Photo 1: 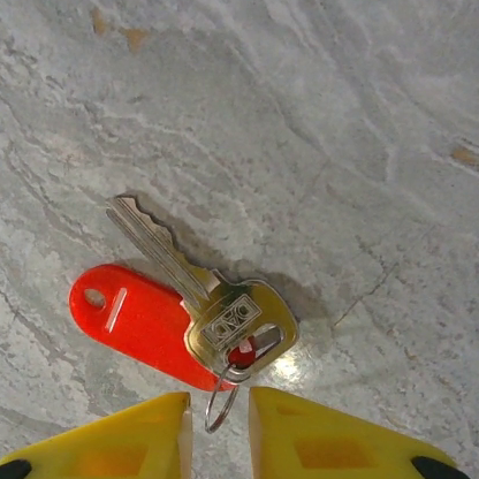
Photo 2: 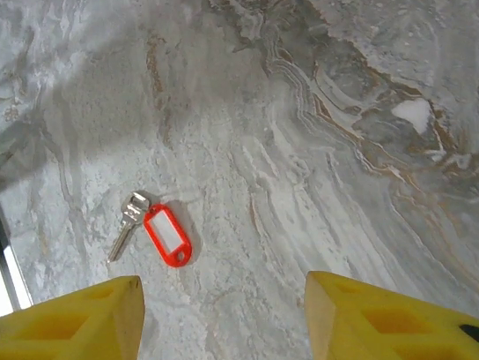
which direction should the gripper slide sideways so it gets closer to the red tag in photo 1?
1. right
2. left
2
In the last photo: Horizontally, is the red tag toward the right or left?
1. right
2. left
2
